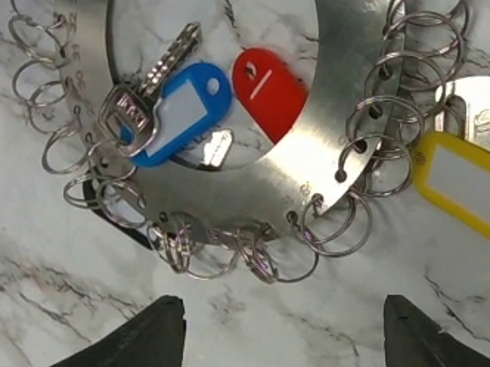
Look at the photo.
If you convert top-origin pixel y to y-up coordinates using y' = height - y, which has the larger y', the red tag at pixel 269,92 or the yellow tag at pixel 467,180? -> the red tag
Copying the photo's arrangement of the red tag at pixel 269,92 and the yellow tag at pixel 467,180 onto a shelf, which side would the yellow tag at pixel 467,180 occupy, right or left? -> right
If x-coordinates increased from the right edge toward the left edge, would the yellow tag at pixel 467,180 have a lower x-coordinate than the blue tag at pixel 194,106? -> yes
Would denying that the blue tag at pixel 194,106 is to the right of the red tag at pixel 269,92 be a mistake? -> no
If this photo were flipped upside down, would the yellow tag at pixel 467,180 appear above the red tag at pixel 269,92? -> yes
